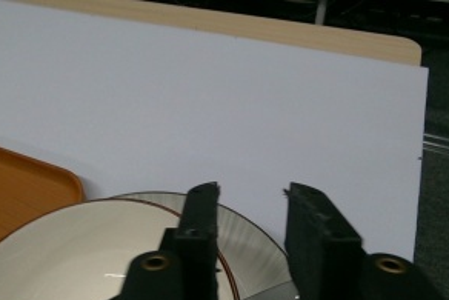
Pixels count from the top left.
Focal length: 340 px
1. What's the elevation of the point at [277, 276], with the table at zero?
Around 0.017 meters
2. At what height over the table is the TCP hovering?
Around 0.099 meters
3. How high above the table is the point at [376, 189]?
Around 0.000 meters
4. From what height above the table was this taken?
Around 0.191 meters
